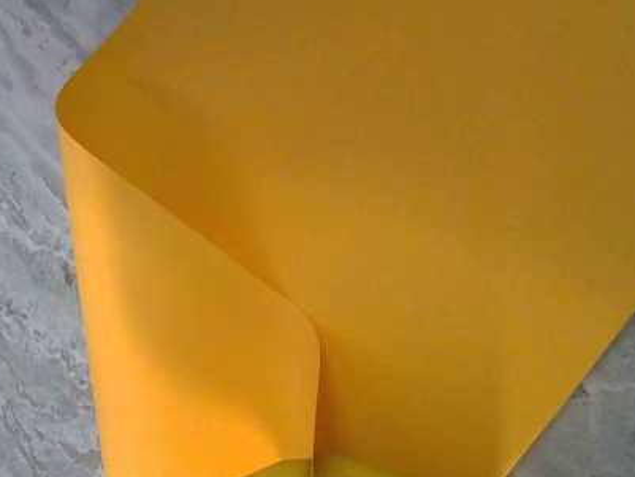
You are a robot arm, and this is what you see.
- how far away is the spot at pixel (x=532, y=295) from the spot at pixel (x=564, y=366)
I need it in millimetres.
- about 10 mm
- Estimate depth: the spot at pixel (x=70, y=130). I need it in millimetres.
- about 124 mm
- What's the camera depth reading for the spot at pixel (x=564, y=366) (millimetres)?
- about 81 mm
